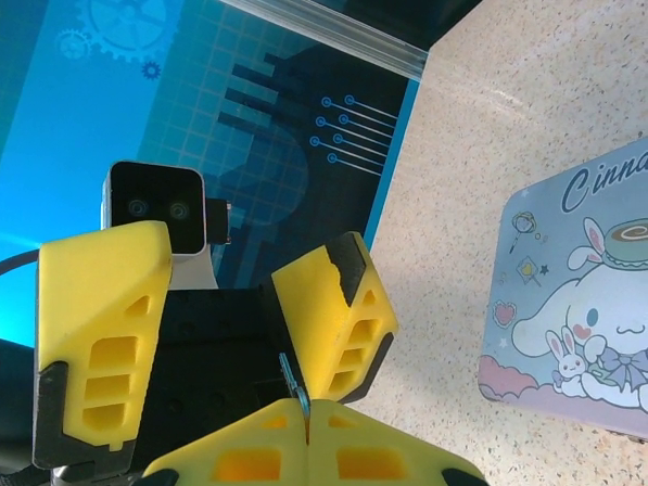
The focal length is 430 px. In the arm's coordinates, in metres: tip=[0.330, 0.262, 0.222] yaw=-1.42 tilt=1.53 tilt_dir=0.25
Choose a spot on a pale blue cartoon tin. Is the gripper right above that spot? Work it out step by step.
Pale blue cartoon tin: pixel (564, 353)
Going straight down, the gripper lands: right of the image
Offset right in the image ~ -0.013 m
Offset up in the image ~ 0.085 m
Image right, in the arm's axes = (cos(yaw), sin(yaw)) = (cos(-1.42), sin(-1.42)) = (0.150, -0.989)
Image up, in the arm's axes = (-sin(yaw), cos(yaw)) = (0.989, 0.150)
Move = offset right * image right + offset up * image up = -0.013 * (0.150, -0.989) + 0.085 * (0.989, 0.150) = (0.082, 0.026) m
Target = tip + move = (0.330, 0.262) + (0.082, 0.026) = (0.412, 0.288) m
Length of the move = sqrt(0.082**2 + 0.026**2) = 0.086 m
Lined up (within 0.02 m)? 0.086 >= 0.02, so no
